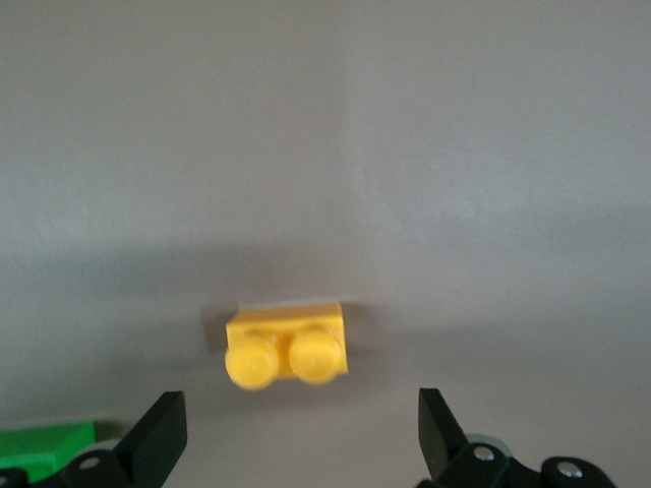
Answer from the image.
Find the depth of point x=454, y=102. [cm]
24.5 cm.
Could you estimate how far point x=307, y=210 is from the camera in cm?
24.4 cm.
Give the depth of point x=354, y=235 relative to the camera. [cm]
24.6 cm.
